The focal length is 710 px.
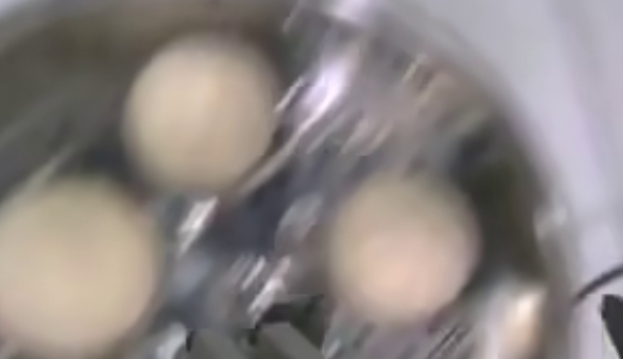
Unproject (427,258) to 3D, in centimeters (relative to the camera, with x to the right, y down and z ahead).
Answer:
(5.6, 3.7, 33.5)

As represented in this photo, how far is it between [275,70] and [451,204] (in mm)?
132

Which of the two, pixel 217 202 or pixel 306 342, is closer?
pixel 306 342

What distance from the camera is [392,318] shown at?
361 millimetres

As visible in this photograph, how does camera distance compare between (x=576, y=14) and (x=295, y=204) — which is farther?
(x=576, y=14)

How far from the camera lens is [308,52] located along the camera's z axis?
0.406 meters

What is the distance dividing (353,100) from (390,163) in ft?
0.145

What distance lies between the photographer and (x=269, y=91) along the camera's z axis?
0.371m

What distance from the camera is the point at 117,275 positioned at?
12.66 inches

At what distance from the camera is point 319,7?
14.60 inches

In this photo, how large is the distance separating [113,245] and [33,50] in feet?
0.329

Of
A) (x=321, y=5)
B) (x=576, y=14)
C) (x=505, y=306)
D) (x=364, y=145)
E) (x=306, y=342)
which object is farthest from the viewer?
(x=576, y=14)

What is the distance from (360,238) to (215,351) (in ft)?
0.594

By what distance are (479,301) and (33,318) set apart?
0.198m

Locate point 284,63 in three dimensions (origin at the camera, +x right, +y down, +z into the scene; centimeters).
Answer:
(-1.4, -6.6, 41.2)

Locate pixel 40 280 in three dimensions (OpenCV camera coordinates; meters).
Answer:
(-0.107, 0.040, 0.312)

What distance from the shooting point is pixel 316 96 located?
16.24 inches

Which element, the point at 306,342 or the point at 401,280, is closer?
the point at 306,342

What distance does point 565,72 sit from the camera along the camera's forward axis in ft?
2.076

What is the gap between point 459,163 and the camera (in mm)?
366

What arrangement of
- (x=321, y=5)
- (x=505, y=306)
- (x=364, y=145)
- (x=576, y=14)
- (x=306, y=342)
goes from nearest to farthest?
(x=306, y=342) < (x=505, y=306) < (x=321, y=5) < (x=364, y=145) < (x=576, y=14)

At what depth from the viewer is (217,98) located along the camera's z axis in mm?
355

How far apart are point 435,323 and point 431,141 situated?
0.098m
